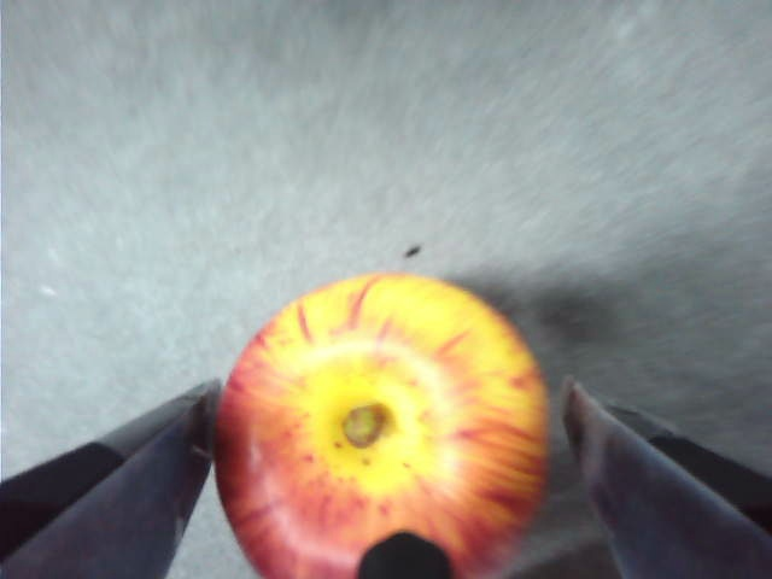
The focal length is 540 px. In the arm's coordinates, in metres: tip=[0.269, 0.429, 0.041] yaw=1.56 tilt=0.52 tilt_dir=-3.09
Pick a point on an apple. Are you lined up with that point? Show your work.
Apple: at (379, 427)
Where the gripper would land: (395, 392)
Offset right in the picture ≈ -0.002 m
Offset up in the picture ≈ -0.004 m
Picture right, in the arm's axes = (cos(yaw), sin(yaw)) = (cos(1.56), sin(1.56)) = (0.011, 1.000)
Picture up, in the arm's axes = (-sin(yaw), cos(yaw)) = (-1.000, 0.011)
Move = offset right × picture right + offset up × picture up = -0.002 × (0.011, 1.000) + (-0.004) × (-1.000, 0.011) = (0.004, -0.002) m
New position = tip + move = (0.269, 0.429) + (0.004, -0.002) = (0.273, 0.427) m
Distance to move = √(0.004² + (-0.002)²) = 0.004 m
Lined up (within 0.02 m)? 0.004 < 0.02, so yes
